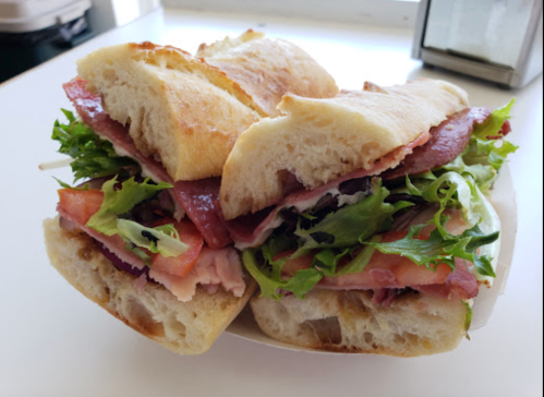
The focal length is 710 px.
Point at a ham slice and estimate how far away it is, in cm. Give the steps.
Location: (307, 200)
Edges: (233, 237), (430, 136)
Size in the image = sqrt((430 - 233)^2 + (237 - 136)^2) = 221 px
Physical size: about 8.8 cm
Distance from the camera = focal length * physical size / size in the image = 710 * 8.8 / 221 = 28.3 cm
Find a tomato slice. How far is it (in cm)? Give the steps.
Location: (185, 257)
Edges: (170, 273), (192, 223)
Size in the image = sqrt((192 - 170)^2 + (273 - 223)^2) = 55 px
Physical size: about 2.2 cm
Distance from the camera = focal length * physical size / size in the image = 710 * 2.2 / 55 = 28.4 cm
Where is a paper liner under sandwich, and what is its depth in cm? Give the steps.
Location: (480, 301)
Edges: (231, 334), (515, 238)
Size in the image = sqrt((515 - 231)^2 + (334 - 238)^2) = 300 px
Physical size: about 12.9 cm
Distance from the camera = focal length * physical size / size in the image = 710 * 12.9 / 300 = 30.5 cm
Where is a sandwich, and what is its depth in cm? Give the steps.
Location: (166, 179)
Edges: (124, 321), (203, 46)
Size in the image = sqrt((203 - 124)^2 + (321 - 46)^2) = 286 px
Physical size: about 11.9 cm
Distance from the camera = focal length * physical size / size in the image = 710 * 11.9 / 286 = 29.5 cm
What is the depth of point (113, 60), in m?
0.297
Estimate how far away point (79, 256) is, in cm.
30.1
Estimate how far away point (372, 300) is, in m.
0.277
